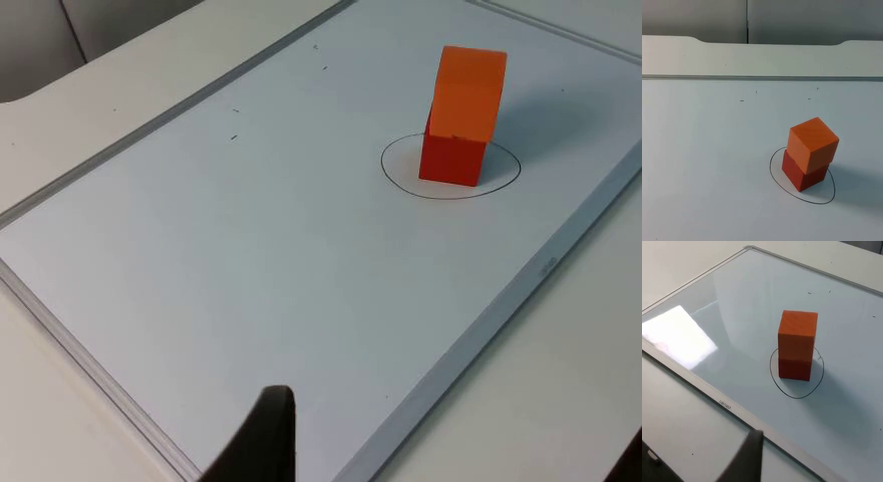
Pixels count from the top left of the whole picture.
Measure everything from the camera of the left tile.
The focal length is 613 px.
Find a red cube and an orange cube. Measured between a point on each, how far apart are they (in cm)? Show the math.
Red cube: pixel (452, 161), depth ≈ 51.4 cm
Orange cube: pixel (470, 88), depth ≈ 46.0 cm
Gap across the image ≈ 4.6 cm
Depth gap = 51.4 − 46.0 = 5.4 cm
Total distance = √(gap across the image² + depth gap²) = √(4.6² + 5.4²) = 7.1 cm
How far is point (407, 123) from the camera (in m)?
0.59
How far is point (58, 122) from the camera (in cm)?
64.9
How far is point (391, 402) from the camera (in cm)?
41.3
